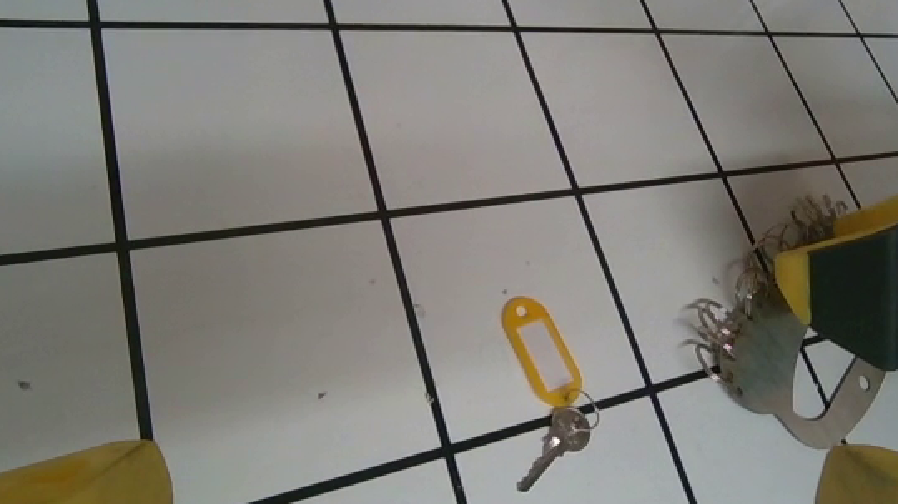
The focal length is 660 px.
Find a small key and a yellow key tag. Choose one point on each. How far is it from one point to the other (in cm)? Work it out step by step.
Small key: at (571, 428), depth ≈ 27.1 cm
Yellow key tag: at (547, 365), depth ≈ 27.9 cm
Difference in the image plane ≈ 2.6 cm
Depth difference = 27.9 - 27.1 = 0.8 cm
Total distance = √(difference in the image plane² + depth difference²) = √(2.6² + 0.8²) = 2.7 cm
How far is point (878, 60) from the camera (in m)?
0.484
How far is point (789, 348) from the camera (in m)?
0.332
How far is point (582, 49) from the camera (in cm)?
37.0
